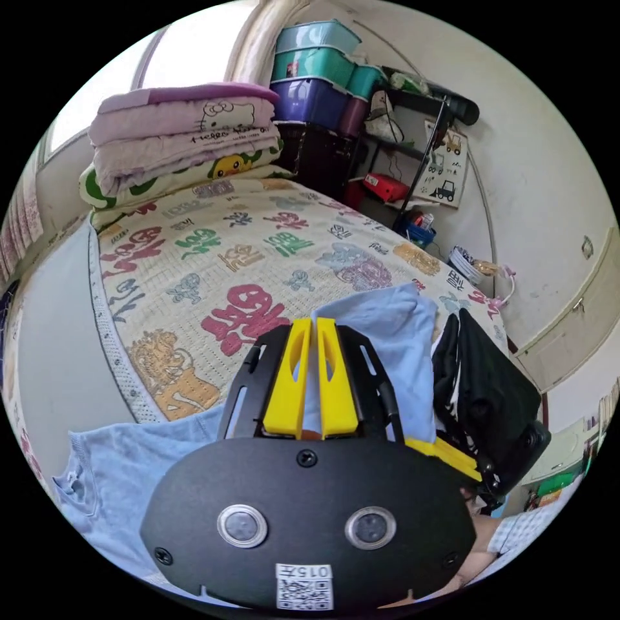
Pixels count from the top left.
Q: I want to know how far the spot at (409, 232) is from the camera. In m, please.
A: around 1.267 m
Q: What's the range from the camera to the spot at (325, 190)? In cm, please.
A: around 122.2 cm
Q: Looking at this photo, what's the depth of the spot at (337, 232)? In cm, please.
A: around 55.4 cm
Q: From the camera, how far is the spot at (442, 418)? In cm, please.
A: around 20.8 cm
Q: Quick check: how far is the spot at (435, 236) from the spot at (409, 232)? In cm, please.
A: around 36.9 cm
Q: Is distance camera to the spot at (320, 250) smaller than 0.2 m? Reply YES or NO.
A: NO
